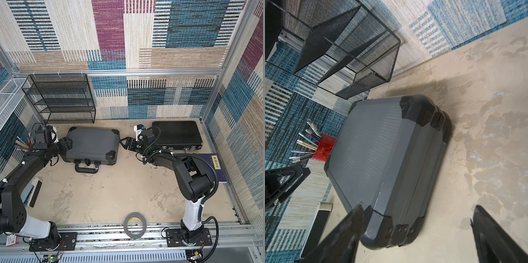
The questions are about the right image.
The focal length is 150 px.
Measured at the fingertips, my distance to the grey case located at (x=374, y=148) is 0.19 metres.
